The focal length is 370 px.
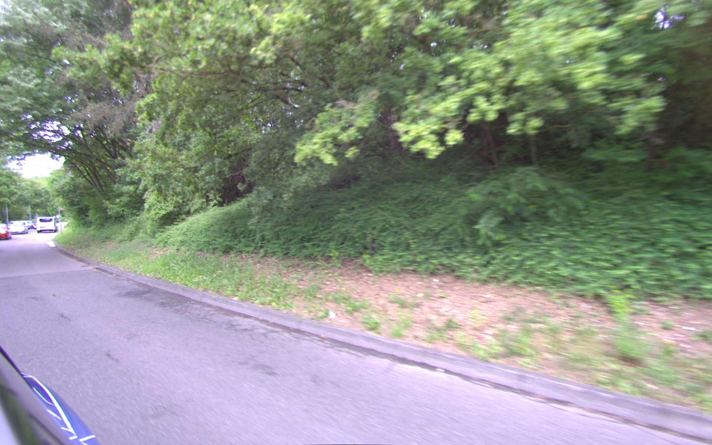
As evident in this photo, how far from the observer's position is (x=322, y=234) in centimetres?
782

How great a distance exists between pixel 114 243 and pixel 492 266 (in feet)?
58.1

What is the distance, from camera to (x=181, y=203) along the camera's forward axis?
13.7 meters

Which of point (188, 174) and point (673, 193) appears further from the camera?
point (188, 174)

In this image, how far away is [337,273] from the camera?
271 inches

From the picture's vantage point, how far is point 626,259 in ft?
14.5

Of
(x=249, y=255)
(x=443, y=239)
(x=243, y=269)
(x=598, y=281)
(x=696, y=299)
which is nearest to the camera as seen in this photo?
(x=696, y=299)

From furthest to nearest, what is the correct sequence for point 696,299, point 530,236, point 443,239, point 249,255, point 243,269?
point 249,255
point 243,269
point 443,239
point 530,236
point 696,299

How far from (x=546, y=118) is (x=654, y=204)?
6.94 feet

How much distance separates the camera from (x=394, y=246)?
6.58 meters

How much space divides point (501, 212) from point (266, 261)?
205 inches

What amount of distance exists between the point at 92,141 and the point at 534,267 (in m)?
32.1

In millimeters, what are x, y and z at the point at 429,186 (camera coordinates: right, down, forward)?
(1635, -698, 7631)

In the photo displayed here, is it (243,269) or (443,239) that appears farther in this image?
(243,269)

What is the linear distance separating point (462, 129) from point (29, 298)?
363 inches

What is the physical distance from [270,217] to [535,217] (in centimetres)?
496

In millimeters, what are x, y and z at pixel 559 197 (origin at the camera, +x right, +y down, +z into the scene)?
(3137, -352, 5553)

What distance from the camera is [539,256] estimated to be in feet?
16.4

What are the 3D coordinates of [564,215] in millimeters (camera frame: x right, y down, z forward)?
(2904, -78, 5014)

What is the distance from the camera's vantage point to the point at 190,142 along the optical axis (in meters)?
12.6

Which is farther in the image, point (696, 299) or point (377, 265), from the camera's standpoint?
point (377, 265)

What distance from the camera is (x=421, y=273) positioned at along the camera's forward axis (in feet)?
19.5

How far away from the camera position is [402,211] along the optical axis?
7.23 m
